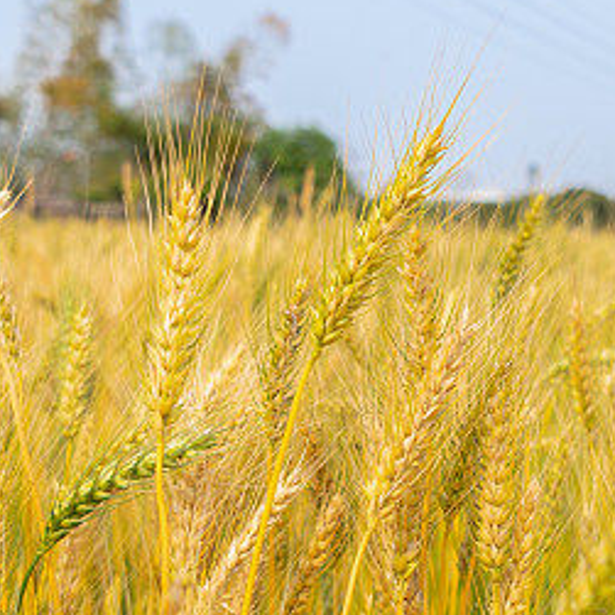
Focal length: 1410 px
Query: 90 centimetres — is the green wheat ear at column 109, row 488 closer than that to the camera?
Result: yep
